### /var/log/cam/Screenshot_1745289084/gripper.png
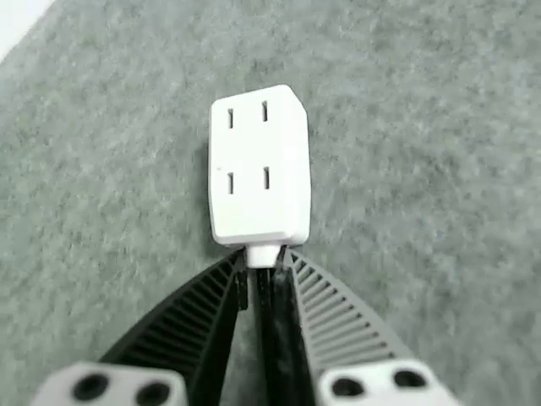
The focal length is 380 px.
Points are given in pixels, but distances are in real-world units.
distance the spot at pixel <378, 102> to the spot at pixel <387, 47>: 20 mm
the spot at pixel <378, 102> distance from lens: 119 mm
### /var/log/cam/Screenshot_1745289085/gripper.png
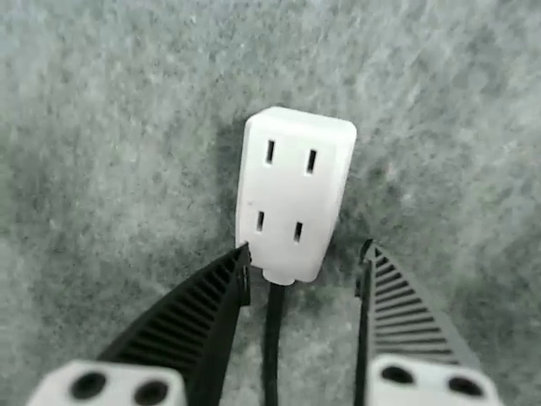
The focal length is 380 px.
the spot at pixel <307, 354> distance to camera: 143 mm
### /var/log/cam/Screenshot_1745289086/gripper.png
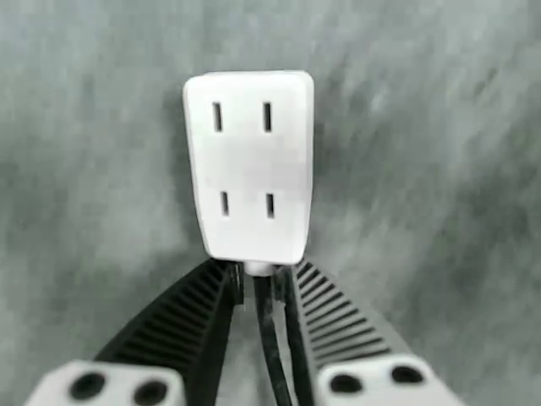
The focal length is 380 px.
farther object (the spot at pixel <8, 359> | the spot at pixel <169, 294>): the spot at pixel <8, 359>
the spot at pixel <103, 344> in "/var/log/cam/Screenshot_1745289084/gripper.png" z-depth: 126 mm
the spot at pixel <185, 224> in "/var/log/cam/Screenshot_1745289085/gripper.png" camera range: 136 mm
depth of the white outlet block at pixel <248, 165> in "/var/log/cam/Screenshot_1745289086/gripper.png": 99 mm
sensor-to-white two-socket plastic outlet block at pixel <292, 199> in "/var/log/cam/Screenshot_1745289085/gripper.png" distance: 113 mm
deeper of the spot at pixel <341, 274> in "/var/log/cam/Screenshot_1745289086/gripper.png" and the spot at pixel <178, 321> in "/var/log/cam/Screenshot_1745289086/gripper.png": the spot at pixel <341, 274> in "/var/log/cam/Screenshot_1745289086/gripper.png"
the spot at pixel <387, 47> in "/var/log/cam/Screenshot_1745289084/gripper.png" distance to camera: 123 mm
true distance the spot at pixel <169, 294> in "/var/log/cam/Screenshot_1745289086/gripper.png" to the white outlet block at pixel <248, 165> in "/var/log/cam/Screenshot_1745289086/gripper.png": 40 mm
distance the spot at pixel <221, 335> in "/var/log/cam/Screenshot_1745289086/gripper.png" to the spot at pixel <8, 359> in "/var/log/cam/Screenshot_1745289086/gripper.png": 108 mm
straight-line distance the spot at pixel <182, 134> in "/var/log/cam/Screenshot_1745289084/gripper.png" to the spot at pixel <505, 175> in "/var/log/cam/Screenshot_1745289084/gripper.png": 104 mm
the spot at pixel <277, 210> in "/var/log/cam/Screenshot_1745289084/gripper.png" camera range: 106 mm
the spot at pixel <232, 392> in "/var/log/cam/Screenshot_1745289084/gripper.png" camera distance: 111 mm
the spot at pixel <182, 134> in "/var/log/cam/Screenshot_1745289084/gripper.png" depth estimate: 141 mm
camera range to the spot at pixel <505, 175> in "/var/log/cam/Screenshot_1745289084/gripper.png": 101 mm
